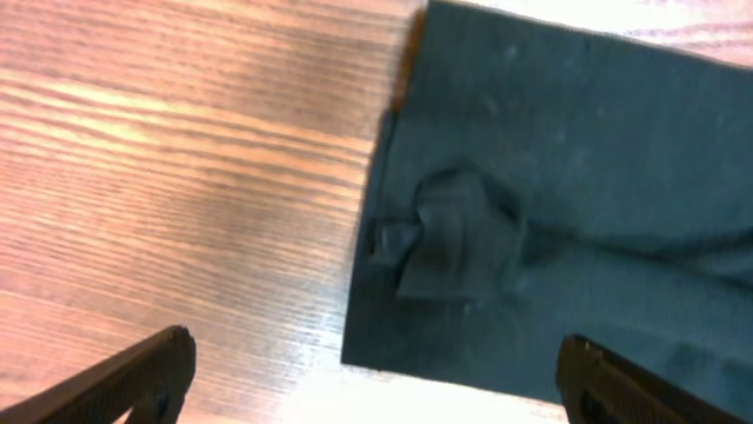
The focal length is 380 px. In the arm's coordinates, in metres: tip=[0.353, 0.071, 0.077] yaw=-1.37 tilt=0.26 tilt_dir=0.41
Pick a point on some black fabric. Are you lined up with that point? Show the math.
Black fabric: pixel (558, 218)
Where the gripper would land: (384, 260)
Gap right in the image ≈ 0.072 m
Gap up in the image ≈ 0.019 m
Image right, in the arm's axes = (cos(yaw), sin(yaw)) = (cos(-1.37), sin(-1.37)) = (0.199, -0.980)
Image up, in the arm's axes = (-sin(yaw), cos(yaw)) = (0.980, 0.199)
Move = gap right × image right + gap up × image up = 0.072 × (0.199, -0.980) + 0.019 × (0.980, 0.199) = (0.033, -0.067) m
New position = tip + move = (0.353, 0.071) + (0.033, -0.067) = (0.386, 0.004) m
Length of the move = √(0.033² + (-0.067)²) = 0.075 m
Lined up (within 0.02 m)? 0.075 ≥ 0.02, so no
